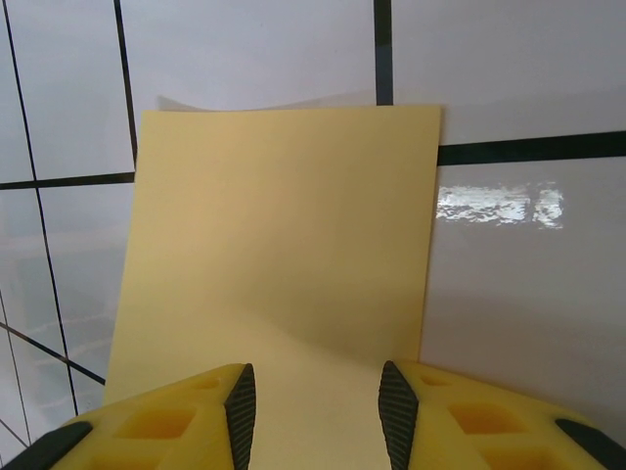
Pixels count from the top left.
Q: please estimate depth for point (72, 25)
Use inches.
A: The camera is separated from point (72, 25) by 6 inches.
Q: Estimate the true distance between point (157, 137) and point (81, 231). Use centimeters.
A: Straight-line distance, point (157, 137) to point (81, 231): 8 centimeters.
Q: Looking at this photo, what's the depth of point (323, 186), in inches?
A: From where the picture was taken, point (323, 186) is about 4 inches away.
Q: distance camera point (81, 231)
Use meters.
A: The z-distance from the camera to point (81, 231) is 0.18 meters.
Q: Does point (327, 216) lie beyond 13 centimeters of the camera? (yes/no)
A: No
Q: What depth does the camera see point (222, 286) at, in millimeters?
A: The distance between the lens and point (222, 286) is 123 millimeters.
